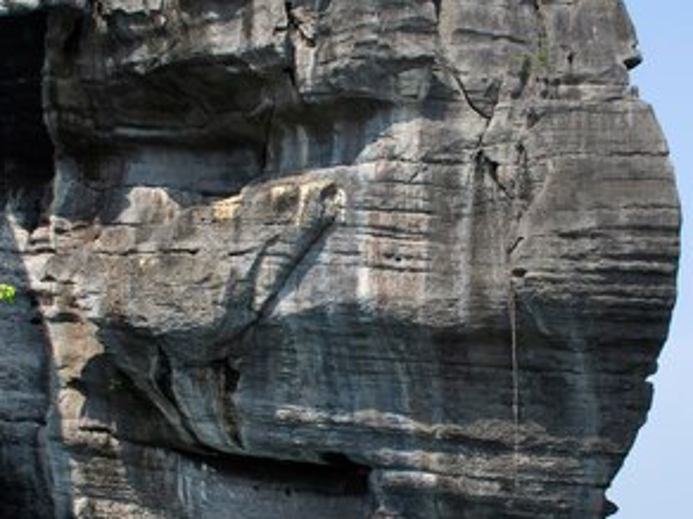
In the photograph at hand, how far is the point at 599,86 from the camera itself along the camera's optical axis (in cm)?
1813

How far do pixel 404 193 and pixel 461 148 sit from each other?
43.5 inches

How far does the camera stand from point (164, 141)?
20176 millimetres

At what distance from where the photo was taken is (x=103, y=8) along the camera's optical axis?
62.7ft

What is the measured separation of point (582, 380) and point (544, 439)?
3.50 ft

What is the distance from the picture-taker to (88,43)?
1945cm

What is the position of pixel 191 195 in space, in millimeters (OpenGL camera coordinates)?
(-2529, 1041, -20187)

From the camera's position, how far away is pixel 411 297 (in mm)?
17973

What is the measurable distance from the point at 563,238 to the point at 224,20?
6.05 m

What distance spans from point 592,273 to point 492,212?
1854 mm

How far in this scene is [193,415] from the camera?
18.8 metres

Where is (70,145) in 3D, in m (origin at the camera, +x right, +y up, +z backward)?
(-4.49, 1.85, -20.20)

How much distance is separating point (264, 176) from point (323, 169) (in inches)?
47.4

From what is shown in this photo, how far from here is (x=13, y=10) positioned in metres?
18.9

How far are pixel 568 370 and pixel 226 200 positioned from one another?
5923mm

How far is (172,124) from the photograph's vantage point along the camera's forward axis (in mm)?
20055

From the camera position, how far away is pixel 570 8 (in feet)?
61.6

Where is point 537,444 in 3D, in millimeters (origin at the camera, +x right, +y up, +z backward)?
(2854, -2763, -18252)
